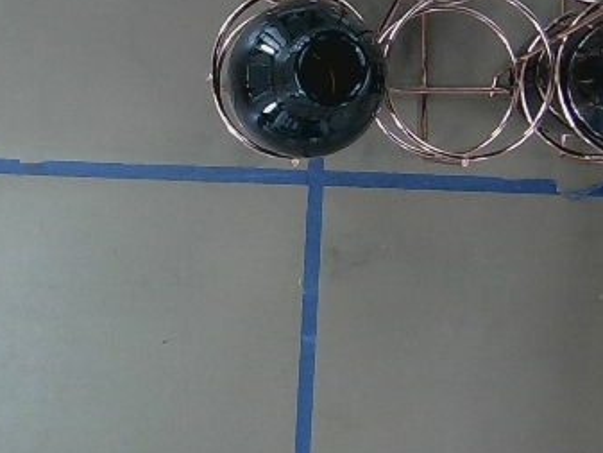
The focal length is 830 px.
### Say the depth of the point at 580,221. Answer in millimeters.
539

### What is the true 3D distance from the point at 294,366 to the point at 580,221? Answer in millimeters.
204

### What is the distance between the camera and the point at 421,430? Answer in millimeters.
545

